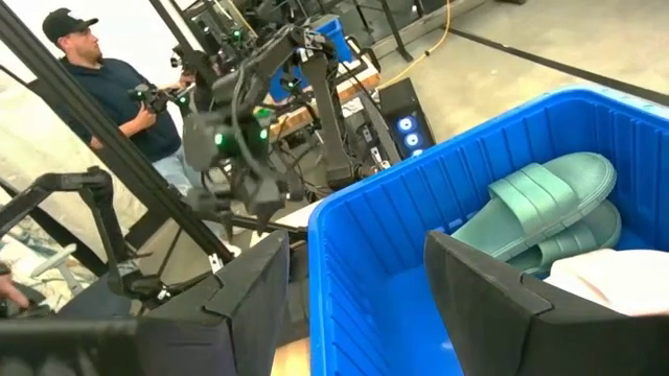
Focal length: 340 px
Measured along the approach axis, the fingertips are short of the green slide located at 541,198 by 31.2 centimeters.
The off-center distance of the green slide located at 541,198 from the gripper centerline is 26.1 centimeters right.
